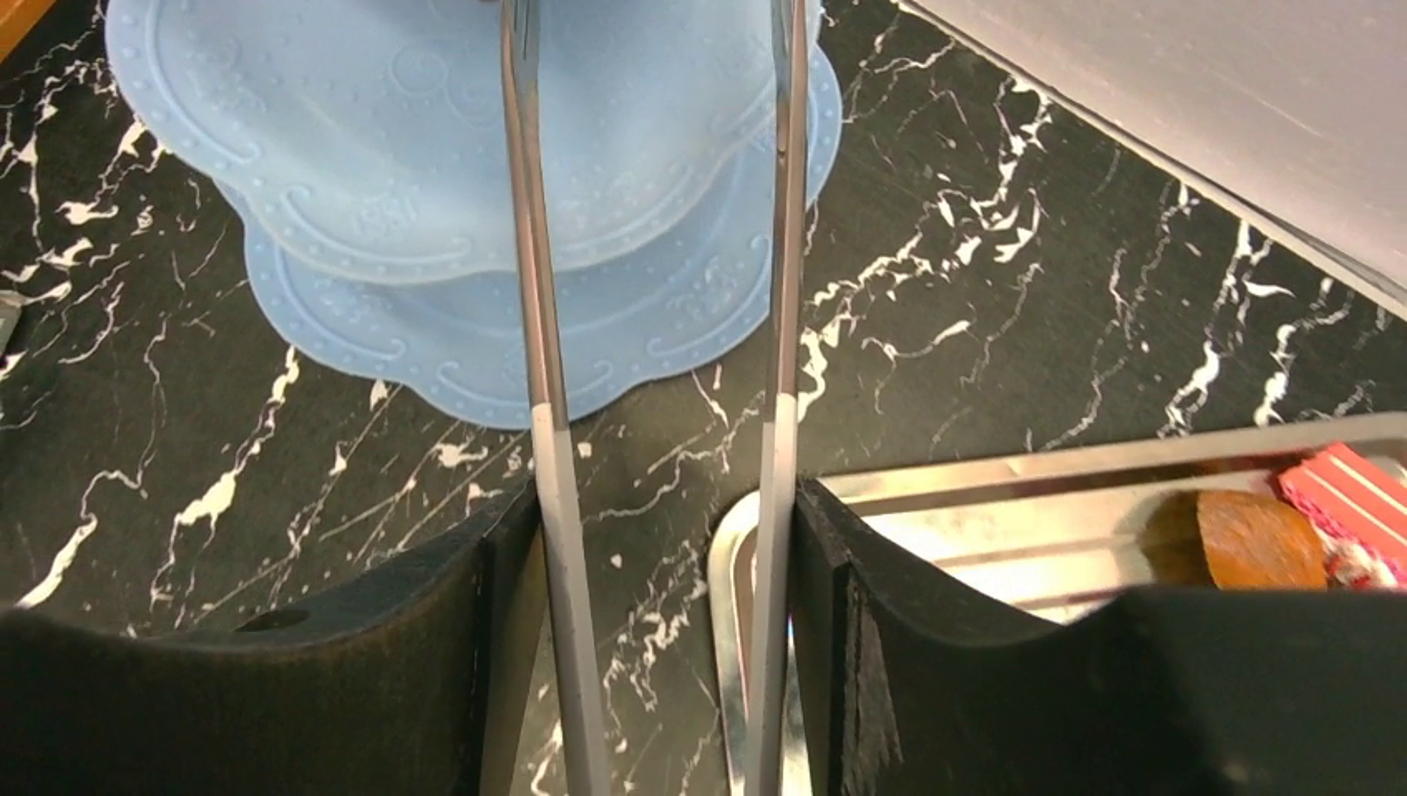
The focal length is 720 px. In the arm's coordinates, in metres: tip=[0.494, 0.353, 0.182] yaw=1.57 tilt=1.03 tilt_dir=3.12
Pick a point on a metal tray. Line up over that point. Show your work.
Metal tray: at (1022, 521)
Where the gripper would land: (667, 504)
Error right in the picture ≈ 0.155 m
Error up in the picture ≈ -0.009 m
Picture right, in the arm's axes = (cos(yaw), sin(yaw)) = (cos(1.57), sin(1.57)) = (0.001, 1.000)
Picture up, in the arm's axes = (-sin(yaw), cos(yaw)) = (-1.000, 0.001)
Move = error right × picture right + error up × picture up = 0.155 × (0.001, 1.000) + (-0.009) × (-1.000, 0.001) = (0.009, 0.155) m
Goal = tip + move = (0.494, 0.353) + (0.009, 0.155) = (0.503, 0.508) m
Distance to move = √(0.009² + 0.155²) = 0.155 m
Lined up before moving (within 0.02 m)? 0.155 ≥ 0.02, so no
